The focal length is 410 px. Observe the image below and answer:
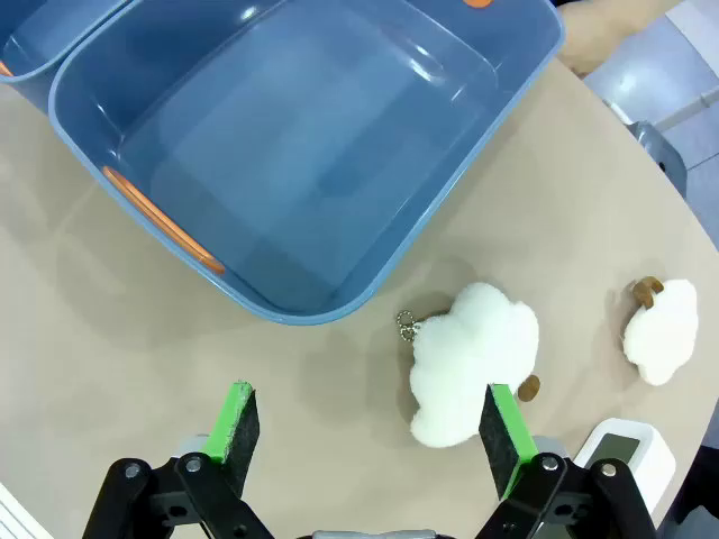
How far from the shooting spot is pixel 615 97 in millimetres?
1354

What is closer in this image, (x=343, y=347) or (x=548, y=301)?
(x=343, y=347)

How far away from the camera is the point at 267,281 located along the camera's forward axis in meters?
0.245

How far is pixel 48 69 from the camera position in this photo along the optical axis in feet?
0.489

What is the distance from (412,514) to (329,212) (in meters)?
0.212

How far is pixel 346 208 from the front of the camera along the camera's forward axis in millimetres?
259

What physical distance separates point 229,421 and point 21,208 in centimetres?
26.3

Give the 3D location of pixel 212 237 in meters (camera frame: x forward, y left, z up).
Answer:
(0.244, 0.093, 0.025)

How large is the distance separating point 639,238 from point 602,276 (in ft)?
0.217

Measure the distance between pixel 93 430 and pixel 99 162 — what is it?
174mm

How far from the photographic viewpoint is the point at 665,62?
149.7cm

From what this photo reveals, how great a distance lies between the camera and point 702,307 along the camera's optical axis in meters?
0.317

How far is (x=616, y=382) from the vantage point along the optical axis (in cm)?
28.5

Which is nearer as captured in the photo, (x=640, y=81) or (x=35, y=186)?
(x=35, y=186)

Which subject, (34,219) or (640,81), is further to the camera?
(640,81)

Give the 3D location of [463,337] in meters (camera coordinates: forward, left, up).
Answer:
(0.230, -0.060, -0.035)

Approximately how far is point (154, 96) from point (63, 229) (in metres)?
0.114

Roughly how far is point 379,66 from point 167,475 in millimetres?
291

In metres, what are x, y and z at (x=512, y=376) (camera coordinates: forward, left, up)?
(0.235, -0.094, -0.062)

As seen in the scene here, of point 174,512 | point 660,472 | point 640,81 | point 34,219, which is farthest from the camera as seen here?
point 640,81

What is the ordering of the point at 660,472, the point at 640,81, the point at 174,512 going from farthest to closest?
the point at 640,81
the point at 660,472
the point at 174,512

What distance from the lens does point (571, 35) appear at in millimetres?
344

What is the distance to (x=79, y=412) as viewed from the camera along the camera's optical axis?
21.7 centimetres
